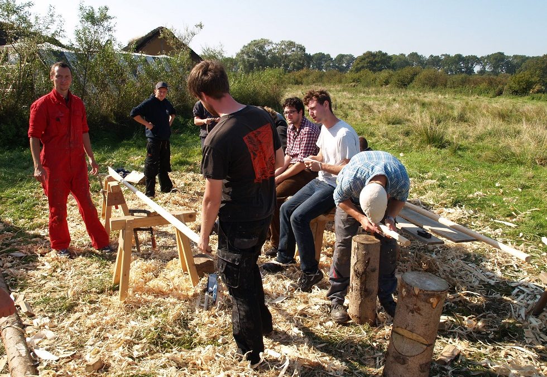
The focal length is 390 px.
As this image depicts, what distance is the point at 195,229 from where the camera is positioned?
5648 millimetres

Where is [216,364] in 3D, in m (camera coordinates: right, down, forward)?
(-0.43, 1.31, 2.91)

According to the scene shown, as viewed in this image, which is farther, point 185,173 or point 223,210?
point 185,173

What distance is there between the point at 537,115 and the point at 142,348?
14.2 meters

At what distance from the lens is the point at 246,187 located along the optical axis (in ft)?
8.36

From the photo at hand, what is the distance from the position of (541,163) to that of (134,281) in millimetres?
8036

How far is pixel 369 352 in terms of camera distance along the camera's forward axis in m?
3.20

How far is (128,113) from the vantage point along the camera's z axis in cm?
1270

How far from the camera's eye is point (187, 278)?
13.4 ft

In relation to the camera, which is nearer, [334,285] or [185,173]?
[334,285]

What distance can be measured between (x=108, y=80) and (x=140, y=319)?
10.7 metres

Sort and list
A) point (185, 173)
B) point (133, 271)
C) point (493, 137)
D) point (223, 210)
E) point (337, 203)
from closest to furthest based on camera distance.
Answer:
point (223, 210) → point (337, 203) → point (133, 271) → point (185, 173) → point (493, 137)

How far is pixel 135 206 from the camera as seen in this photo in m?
6.64

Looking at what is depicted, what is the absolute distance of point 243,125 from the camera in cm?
246

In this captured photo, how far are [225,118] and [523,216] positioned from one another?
509cm

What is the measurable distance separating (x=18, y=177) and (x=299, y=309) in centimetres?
722

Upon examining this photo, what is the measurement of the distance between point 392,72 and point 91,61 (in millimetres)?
29193

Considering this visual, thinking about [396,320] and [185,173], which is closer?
[396,320]

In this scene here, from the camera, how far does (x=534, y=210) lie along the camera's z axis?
18.9ft

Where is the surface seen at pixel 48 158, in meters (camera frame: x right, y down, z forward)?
(-2.53, -0.33, 4.39)

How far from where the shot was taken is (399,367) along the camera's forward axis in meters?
2.80

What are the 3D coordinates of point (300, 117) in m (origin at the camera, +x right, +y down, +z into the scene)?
(0.34, -0.91, 4.95)

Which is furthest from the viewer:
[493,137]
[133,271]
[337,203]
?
[493,137]
